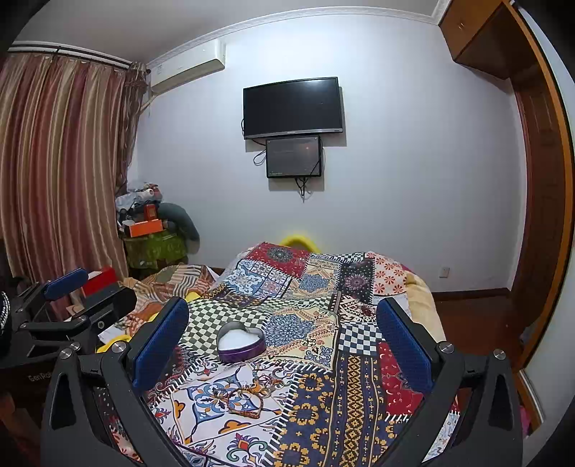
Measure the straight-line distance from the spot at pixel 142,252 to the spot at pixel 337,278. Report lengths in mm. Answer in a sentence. The Euclidean distance from the spot at pixel 142,252 to the spot at pixel 337,278 measures 1530 mm.
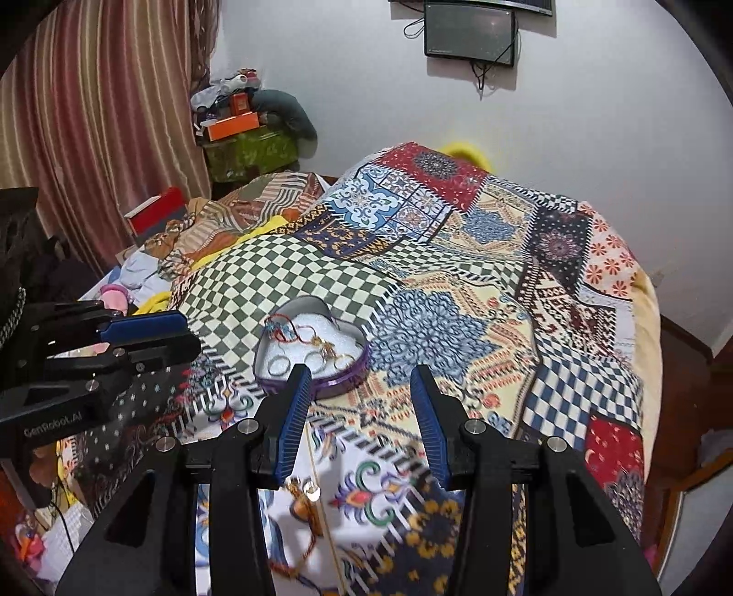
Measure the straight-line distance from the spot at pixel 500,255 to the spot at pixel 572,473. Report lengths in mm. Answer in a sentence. The Euclidean distance from the spot at pixel 500,255 to the spot at pixel 572,473 measures 440 mm.
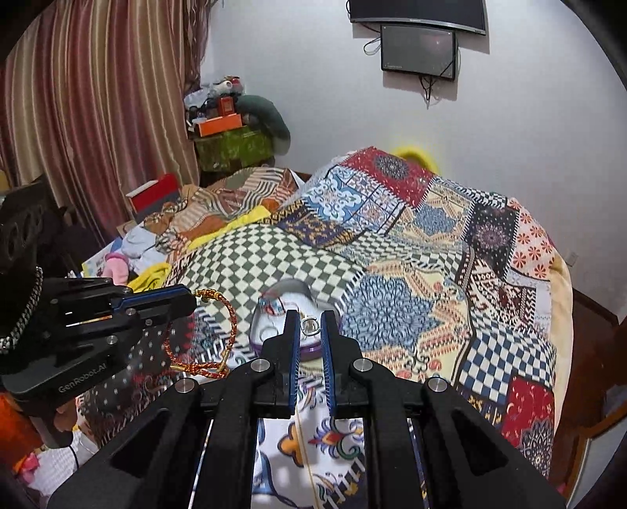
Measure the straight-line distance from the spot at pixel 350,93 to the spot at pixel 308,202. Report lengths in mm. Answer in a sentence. The Euclidean distance from the spot at pixel 350,93 to the spot at pixel 308,202 measures 1122 mm.
